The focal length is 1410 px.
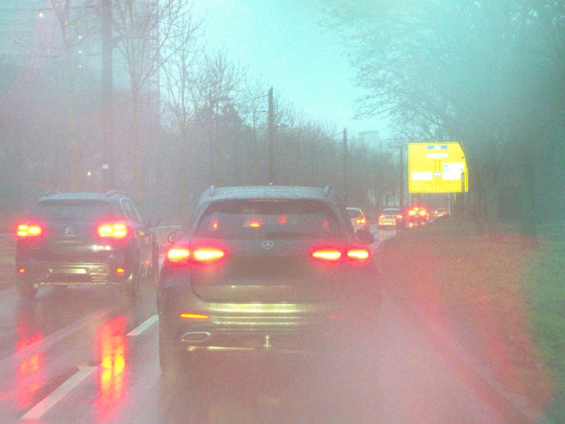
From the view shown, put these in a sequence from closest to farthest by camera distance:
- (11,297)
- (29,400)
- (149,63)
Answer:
(29,400), (11,297), (149,63)

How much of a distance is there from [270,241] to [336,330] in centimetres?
84

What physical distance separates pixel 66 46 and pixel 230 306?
83.0 ft

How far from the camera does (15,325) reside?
2062 centimetres

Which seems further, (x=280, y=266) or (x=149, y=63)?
(x=149, y=63)

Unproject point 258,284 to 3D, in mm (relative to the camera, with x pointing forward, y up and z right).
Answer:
(10860, -555, -188)

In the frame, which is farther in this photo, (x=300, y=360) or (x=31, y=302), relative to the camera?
(x=31, y=302)

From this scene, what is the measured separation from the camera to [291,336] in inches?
426

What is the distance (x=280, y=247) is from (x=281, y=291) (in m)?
0.34

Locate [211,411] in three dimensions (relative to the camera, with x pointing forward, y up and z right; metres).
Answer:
(10.75, -1.51, -0.54)

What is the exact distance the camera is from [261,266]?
35.7 feet

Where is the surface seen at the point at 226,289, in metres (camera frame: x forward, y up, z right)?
(10.86, -0.59, -0.43)

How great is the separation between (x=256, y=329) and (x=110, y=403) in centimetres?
125

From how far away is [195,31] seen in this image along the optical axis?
45.3m

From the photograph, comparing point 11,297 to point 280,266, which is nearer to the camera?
point 280,266

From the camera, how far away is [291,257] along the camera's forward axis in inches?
429

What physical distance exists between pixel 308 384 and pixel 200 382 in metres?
0.82

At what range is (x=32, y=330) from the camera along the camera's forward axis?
67.7ft

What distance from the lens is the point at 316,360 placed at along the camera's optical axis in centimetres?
1082

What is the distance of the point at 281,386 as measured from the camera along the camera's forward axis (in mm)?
10823

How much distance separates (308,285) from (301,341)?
0.43 metres

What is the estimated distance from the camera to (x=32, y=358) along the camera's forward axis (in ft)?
67.1

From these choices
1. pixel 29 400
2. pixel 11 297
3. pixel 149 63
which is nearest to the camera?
pixel 29 400
